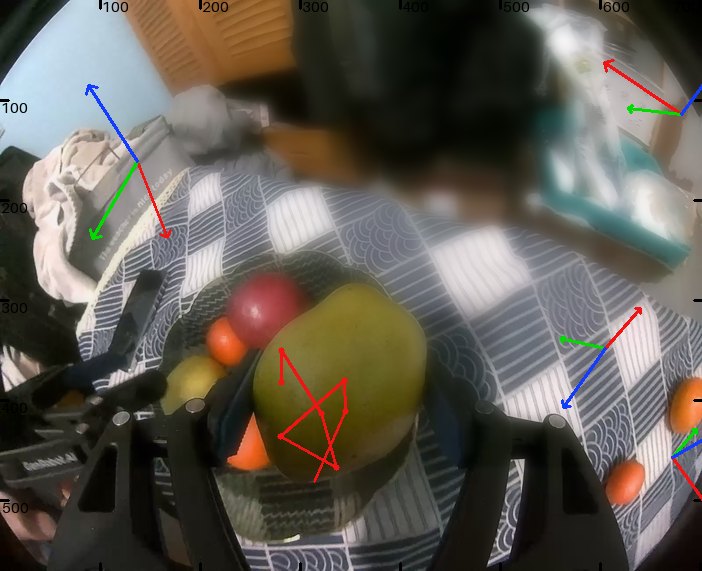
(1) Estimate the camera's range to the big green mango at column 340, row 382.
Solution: 8.2cm
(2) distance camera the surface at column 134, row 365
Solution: 27.0cm
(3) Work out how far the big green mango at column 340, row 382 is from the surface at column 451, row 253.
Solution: 18.0cm
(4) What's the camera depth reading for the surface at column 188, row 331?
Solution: 25.4cm
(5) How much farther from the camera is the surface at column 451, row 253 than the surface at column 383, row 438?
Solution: 13.6cm
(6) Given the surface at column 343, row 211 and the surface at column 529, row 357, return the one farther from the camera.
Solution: the surface at column 343, row 211
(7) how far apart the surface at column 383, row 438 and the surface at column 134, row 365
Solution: 34.4cm
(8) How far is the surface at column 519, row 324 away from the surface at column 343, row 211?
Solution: 20.8cm
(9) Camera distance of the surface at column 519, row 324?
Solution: 18.1cm
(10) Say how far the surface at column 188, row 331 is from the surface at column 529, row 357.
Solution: 32.2cm
